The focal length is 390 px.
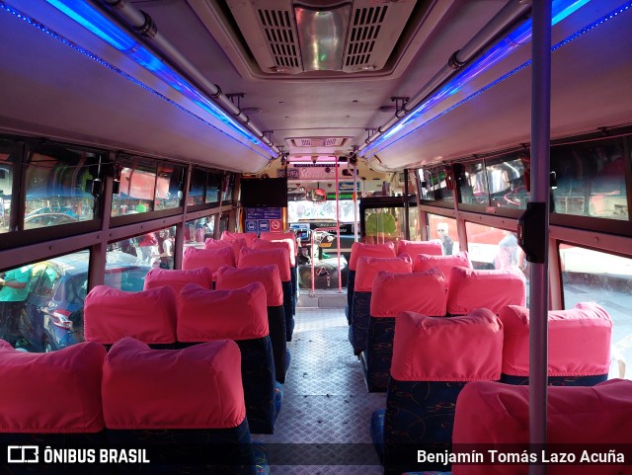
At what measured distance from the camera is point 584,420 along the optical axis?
973mm

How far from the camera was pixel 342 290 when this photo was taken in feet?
23.4

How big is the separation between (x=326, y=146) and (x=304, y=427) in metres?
5.56

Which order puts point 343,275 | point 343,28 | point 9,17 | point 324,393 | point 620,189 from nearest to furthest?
point 9,17
point 343,28
point 620,189
point 324,393
point 343,275

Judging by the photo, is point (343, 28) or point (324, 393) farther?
point (324, 393)

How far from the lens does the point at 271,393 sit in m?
2.74

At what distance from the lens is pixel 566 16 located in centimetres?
143

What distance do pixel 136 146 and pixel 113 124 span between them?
727mm

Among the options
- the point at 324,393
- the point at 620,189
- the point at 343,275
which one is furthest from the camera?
the point at 343,275

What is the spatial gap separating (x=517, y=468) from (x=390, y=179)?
910 centimetres

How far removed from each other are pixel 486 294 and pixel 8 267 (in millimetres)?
3109

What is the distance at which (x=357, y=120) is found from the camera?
5148 mm

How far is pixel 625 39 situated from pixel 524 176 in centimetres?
247

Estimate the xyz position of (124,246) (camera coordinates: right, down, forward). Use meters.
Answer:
(-2.19, 0.10, 4.44)

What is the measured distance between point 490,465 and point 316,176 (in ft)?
29.7

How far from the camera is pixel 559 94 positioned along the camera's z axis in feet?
6.62

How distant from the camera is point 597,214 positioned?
8.59 ft

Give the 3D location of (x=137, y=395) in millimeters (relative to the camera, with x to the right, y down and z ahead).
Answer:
(-626, 555, 1360)

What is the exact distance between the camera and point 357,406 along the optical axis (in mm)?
3545

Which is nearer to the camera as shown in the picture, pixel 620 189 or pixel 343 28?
pixel 343 28

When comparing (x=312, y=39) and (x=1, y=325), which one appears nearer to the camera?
(x=312, y=39)

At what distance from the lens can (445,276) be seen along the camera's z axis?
3951 mm

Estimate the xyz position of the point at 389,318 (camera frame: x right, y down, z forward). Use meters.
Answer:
(0.57, 0.62, 2.98)
